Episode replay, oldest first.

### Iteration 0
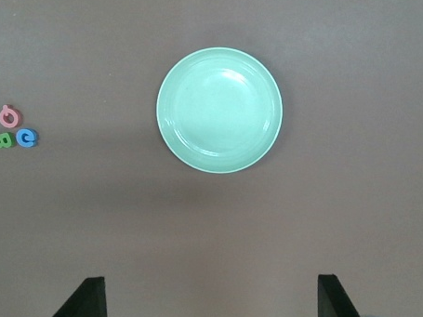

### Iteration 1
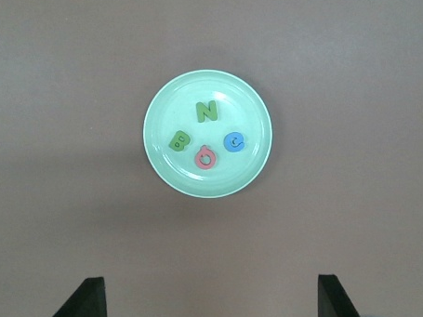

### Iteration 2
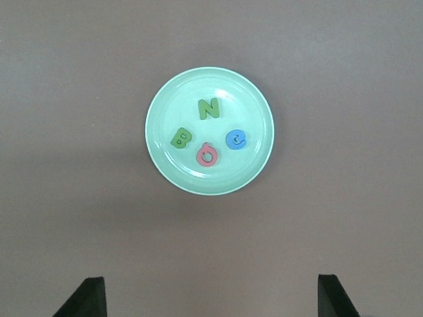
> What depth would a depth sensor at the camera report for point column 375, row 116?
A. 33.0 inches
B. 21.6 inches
B
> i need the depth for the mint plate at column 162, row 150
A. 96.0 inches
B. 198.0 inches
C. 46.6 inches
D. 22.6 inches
D
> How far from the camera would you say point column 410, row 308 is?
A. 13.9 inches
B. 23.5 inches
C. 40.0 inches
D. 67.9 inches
B
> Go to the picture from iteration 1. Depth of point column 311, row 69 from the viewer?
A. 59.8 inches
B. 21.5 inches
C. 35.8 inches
B
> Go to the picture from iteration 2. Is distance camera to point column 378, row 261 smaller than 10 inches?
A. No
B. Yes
A
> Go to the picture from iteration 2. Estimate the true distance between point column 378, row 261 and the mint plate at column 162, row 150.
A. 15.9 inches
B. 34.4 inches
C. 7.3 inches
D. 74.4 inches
A
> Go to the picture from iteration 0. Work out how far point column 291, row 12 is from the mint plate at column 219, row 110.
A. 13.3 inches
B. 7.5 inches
B
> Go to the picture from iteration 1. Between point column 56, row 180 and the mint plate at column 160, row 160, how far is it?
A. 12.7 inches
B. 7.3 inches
B
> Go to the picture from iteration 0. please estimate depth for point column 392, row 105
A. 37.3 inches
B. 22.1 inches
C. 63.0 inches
B
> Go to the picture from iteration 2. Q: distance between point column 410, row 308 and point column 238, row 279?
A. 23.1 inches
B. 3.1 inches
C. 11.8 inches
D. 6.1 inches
C
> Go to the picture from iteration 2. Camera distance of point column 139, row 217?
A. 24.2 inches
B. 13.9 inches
A
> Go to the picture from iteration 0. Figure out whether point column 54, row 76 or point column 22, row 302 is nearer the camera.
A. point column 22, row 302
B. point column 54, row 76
B
